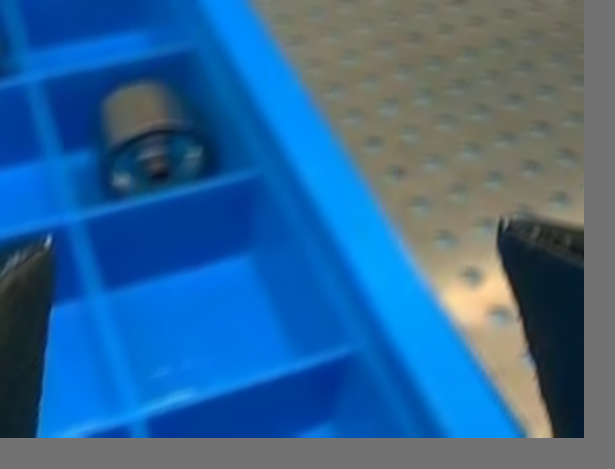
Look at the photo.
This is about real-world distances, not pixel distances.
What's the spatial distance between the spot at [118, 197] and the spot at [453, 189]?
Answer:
approx. 113 mm
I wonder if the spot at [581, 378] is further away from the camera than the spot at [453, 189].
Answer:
no
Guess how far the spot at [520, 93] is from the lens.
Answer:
approx. 315 mm
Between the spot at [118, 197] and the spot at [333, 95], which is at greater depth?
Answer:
the spot at [333, 95]
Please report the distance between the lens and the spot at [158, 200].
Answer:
approx. 213 mm
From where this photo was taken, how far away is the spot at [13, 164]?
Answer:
approx. 250 mm
